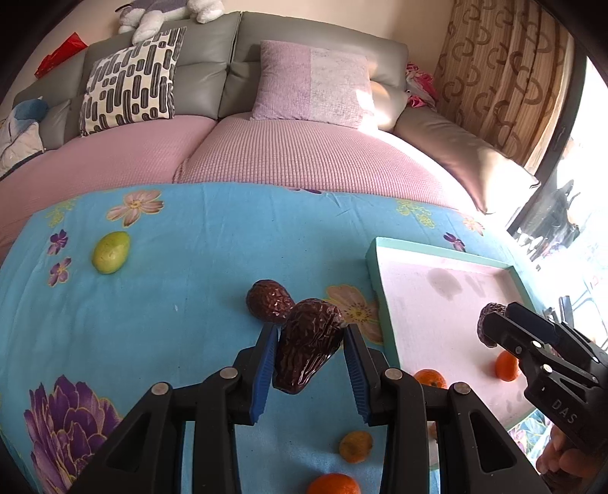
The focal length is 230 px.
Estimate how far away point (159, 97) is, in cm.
46.8
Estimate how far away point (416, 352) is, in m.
0.19
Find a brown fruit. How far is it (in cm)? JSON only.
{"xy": [355, 445], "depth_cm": 12.3}
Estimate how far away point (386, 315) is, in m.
0.19
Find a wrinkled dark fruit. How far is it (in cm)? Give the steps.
Pixel: (313, 328)
Opposite edges: (280, 334), (328, 358)
Apparent size = sqrt((328 - 280)**2 + (358 - 334)**2) = 54 px
Real size ~ 2.8 cm
Distance from the camera = focal length * real size / apparent size = 230 * 2.8 / 54 = 11.9 cm
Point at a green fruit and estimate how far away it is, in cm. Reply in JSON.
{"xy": [110, 252], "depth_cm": 17.2}
